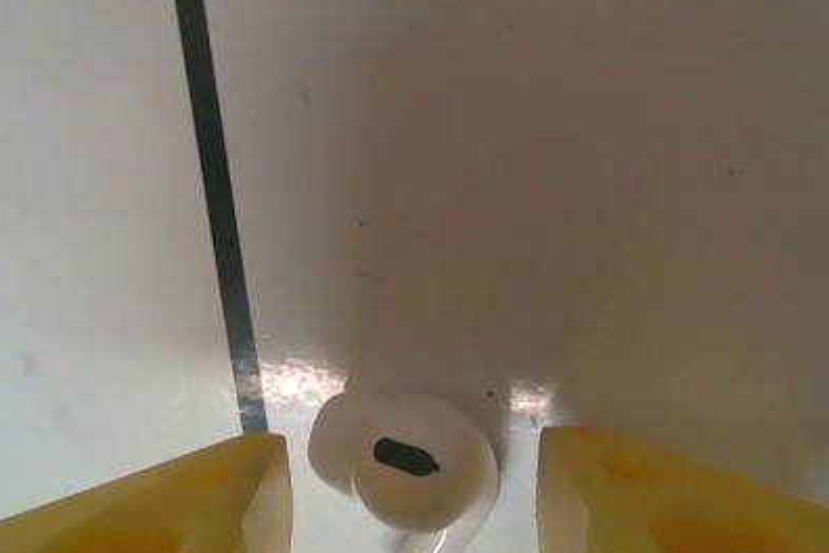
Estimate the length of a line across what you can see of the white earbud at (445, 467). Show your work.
Real size ≈ 1.6 cm
Opposite edges: (368, 508), (488, 445)
Size in pixels = sqrt((488 - 368)^2 + (508 - 445)^2) = 136 px
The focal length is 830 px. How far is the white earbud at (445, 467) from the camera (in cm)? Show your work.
Depth = focal length * real size / size in pixels = 830 * 1.6 / 136 = 9.8 cm
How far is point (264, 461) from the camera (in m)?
0.082
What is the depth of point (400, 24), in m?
0.091
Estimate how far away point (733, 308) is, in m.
0.089
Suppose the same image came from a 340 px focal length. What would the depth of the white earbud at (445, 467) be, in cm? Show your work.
Depth = focal length * real size / size in pixels = 340 * 1.6 / 136 = 4.0 cm
